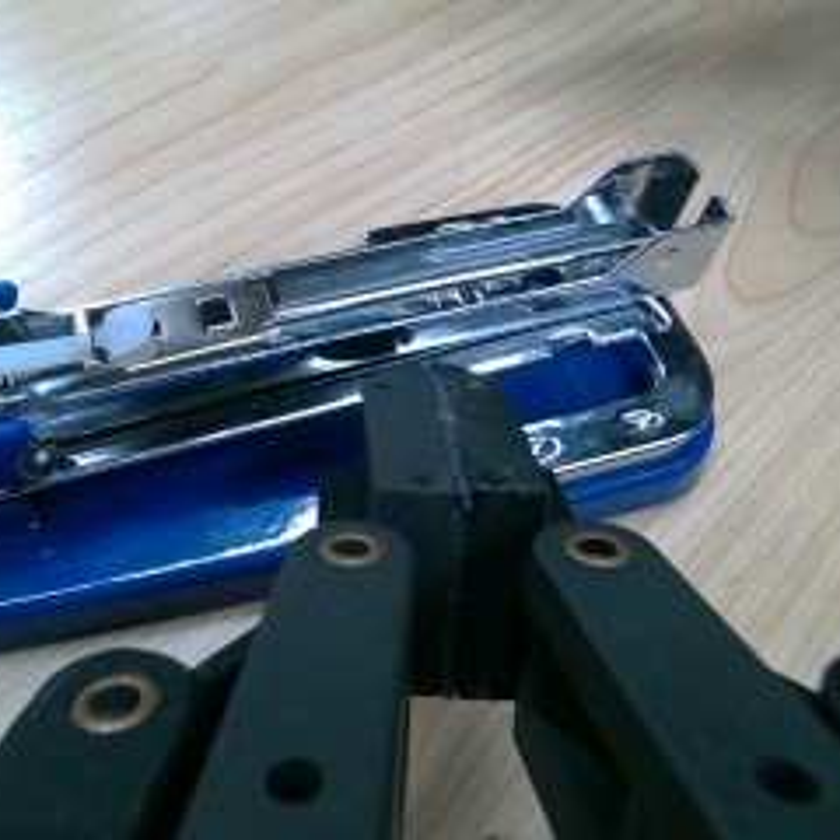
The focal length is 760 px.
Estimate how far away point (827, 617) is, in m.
0.117
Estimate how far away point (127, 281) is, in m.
0.146
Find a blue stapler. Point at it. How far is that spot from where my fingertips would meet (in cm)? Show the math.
Where the fingertips would meet: pixel (415, 470), depth ≈ 11.4 cm
Blue stapler: pixel (57, 463), depth ≈ 10.0 cm
Ahead = object depth − fingertip depth = 10.0 − 11.4 = -1.4 cm
Right of the fingertips ≈ -4.8 cm
Down from the fingertips ≈ -0.2 cm
Straight-line distance = √(ahead² + right² + down²) = √((-1.4)² + (-4.8)² + (-0.2)²) = 5.0 cm
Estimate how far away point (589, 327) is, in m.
0.119
